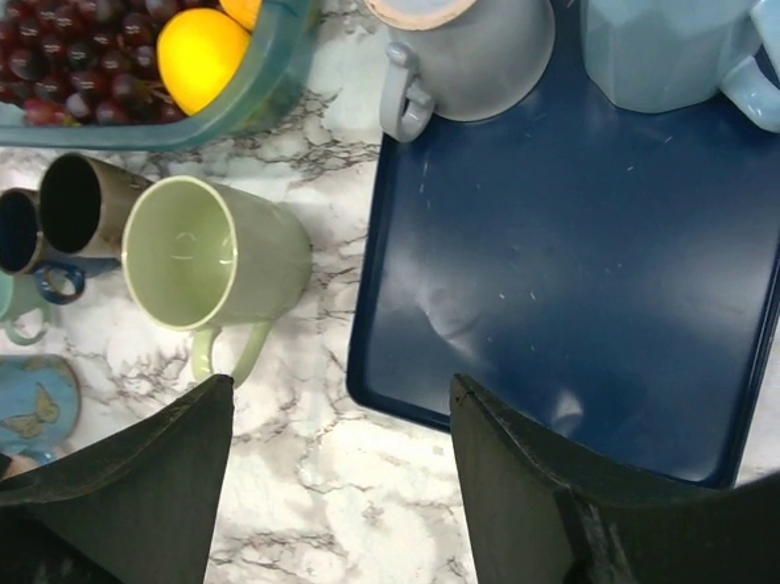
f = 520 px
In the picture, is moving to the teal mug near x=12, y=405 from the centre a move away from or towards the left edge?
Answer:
towards
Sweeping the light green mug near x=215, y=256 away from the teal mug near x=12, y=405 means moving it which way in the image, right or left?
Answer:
right
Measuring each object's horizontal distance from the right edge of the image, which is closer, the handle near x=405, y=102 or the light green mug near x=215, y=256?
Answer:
the handle
